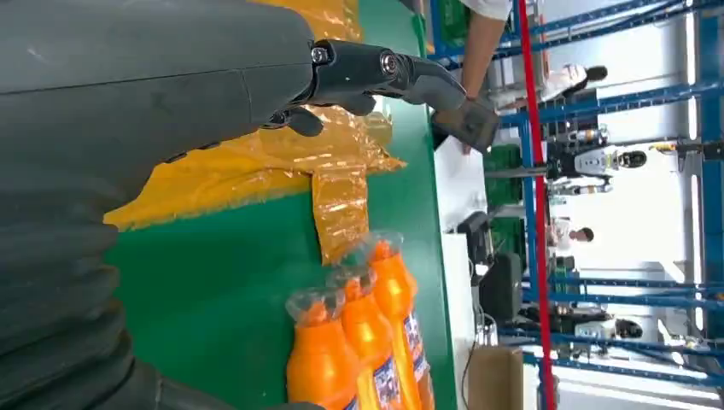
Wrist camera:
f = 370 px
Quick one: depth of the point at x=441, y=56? The depth of the point at x=441, y=56 is 217 cm.
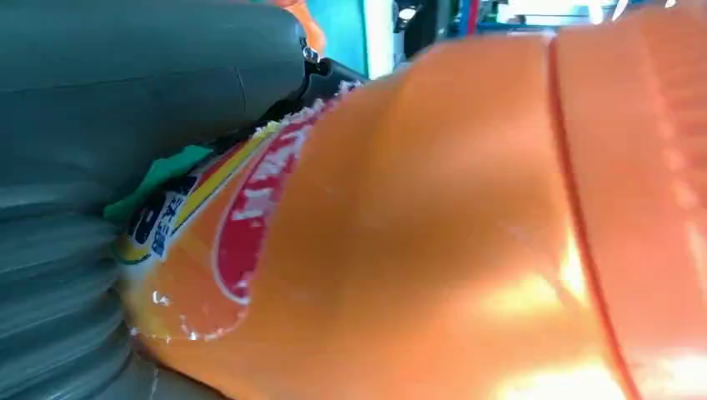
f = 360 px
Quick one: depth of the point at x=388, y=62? The depth of the point at x=388, y=62 is 85 cm.
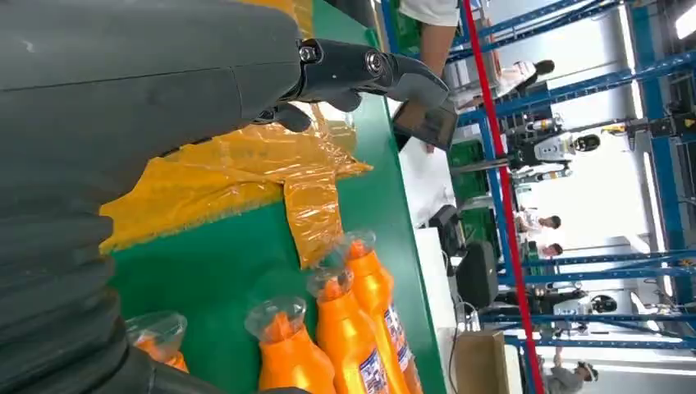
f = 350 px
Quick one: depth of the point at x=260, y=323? The depth of the point at x=260, y=323 is 34 cm.
